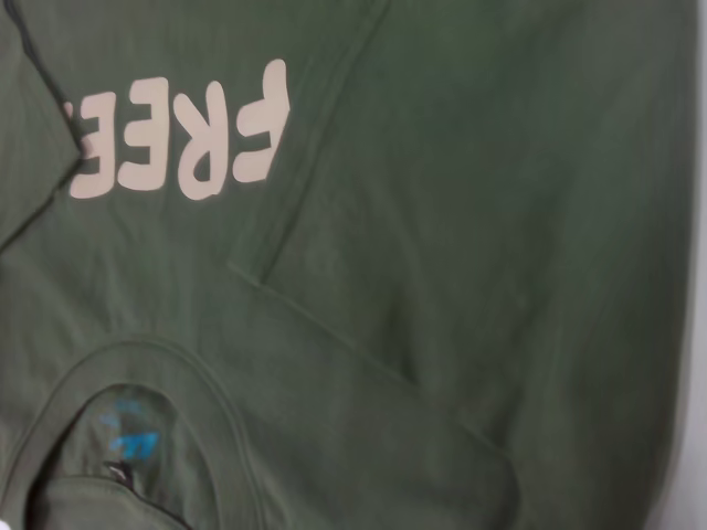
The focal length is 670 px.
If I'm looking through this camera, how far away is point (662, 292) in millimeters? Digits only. 191
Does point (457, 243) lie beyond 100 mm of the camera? Yes
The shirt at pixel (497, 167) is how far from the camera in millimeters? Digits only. 221
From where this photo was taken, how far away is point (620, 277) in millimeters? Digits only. 197
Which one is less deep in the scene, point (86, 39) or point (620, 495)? point (620, 495)
